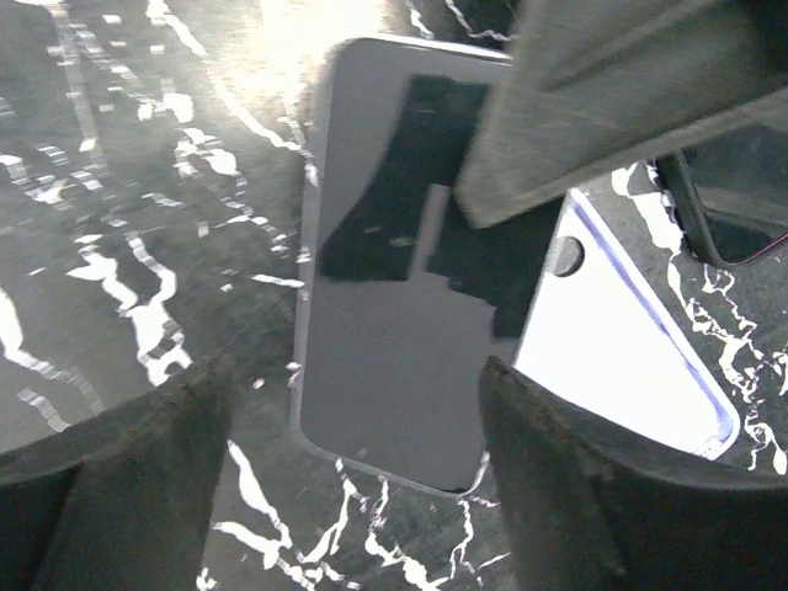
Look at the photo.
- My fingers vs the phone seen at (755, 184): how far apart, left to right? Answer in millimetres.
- right: 148 millimetres
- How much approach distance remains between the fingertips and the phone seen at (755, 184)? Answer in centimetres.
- 7.7 centimetres
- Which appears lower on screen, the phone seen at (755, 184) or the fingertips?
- the fingertips
